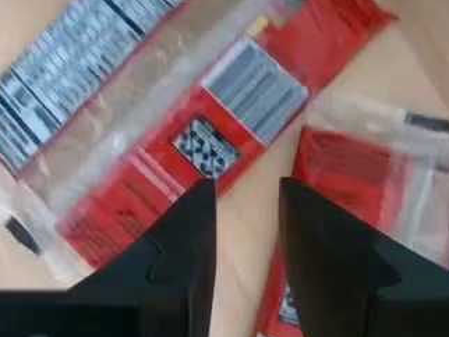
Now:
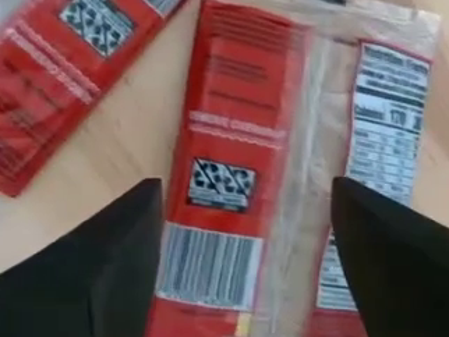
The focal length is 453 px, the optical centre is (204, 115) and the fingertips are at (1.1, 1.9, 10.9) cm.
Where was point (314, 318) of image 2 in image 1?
out of view
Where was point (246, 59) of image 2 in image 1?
[341, 188]
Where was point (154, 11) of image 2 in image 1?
[256, 140]
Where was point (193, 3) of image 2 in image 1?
[294, 128]
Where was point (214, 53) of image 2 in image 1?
[311, 180]
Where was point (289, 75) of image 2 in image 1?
[385, 205]
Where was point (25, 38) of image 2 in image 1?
[144, 163]
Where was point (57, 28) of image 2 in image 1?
[171, 154]
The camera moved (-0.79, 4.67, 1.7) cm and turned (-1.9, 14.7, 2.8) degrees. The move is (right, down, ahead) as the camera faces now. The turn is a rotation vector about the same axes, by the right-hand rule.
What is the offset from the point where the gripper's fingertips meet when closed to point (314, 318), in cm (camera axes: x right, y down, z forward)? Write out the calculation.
In image 1: out of view, so can't triangulate
Depth ≈ 19.9 cm
Right of the camera = (x - centre x) · depth / focal length = (314 - 204) · 19.9 / 453 = 4.8 cm
Down from the camera = (y - centre y) · depth / focal length = (318 - 115) · 19.9 / 453 = 8.9 cm
From the fingertips = (right, down, depth) - fingertips = (4.8, 8.9, 19.9) - (1.1, 1.9, 10.9) = (3.7, 7.0, 9.0) cm
Is that point where the fingertips would close? no
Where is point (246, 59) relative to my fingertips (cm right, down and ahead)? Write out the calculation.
In image 1: (341, 188)
Lens distortion: small
With the camera's turn undone = (341, 188) rotated by (1.9, -14.7, -2.8) degrees = (223, 166)
Shift in y = 166 - 59 = 107 px
Pixels from centre = 166 - 115 = 51 px
Depth = (focal length · move down - pixels from centre · move ahead) / shift = (453 · 4.67 - 51 · 1.7) / 107 = (2115.51 - 86.7) / 107 = 2028.81 / 107 = 19.0 cm
Right of the camera = (x - centre x) · depth / focal length = (246 - 204) · 19.0 / 453 = 1.8 cm
Down from the camera = (y - centre y) · depth / focal length = (59 - 115) · 19.0 / 453 = -2.3 cm
From the fingertips = (right, down, depth) - fingertips = (1.8, -2.3, 19.0) - (1.1, 1.9, 10.9) = (0.7, -4.2, 8.1) cm
Is that point where the fingertips would close? no
